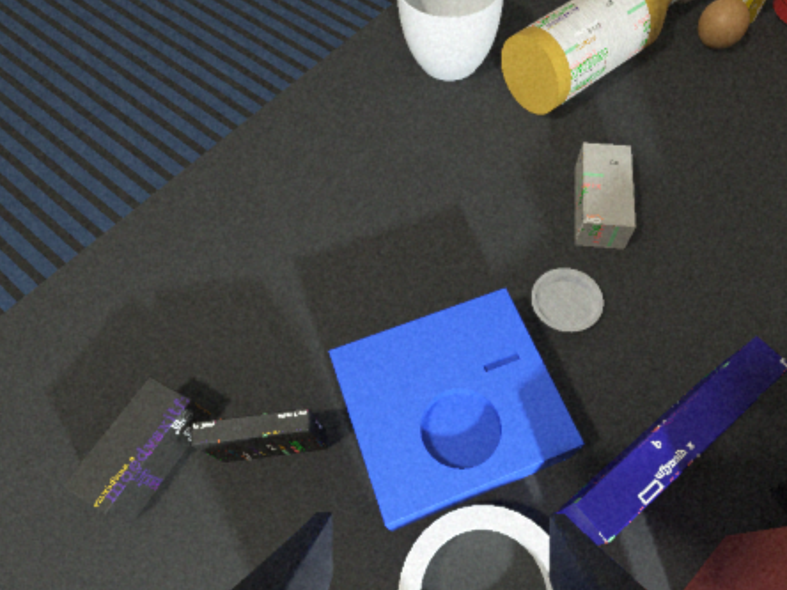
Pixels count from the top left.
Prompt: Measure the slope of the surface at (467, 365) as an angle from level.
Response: Around 0°

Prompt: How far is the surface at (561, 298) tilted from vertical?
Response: Around 90°

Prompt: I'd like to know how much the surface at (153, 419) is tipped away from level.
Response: Around 0°

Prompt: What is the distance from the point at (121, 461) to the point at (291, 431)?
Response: Around 10.8 centimeters

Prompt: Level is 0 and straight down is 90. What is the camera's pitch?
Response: Around 62°

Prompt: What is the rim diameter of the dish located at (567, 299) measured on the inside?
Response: Around 4.6 centimeters

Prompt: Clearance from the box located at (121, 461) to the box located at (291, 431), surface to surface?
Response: Around 2.0 centimeters

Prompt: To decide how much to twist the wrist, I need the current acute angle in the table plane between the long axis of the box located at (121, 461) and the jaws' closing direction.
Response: Around 62°

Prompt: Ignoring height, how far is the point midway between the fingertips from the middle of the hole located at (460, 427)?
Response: Around 7.5 centimeters

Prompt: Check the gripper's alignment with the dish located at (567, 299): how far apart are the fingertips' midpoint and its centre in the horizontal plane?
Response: Around 19.8 centimeters

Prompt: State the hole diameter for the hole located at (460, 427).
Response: Around 4.9 centimeters

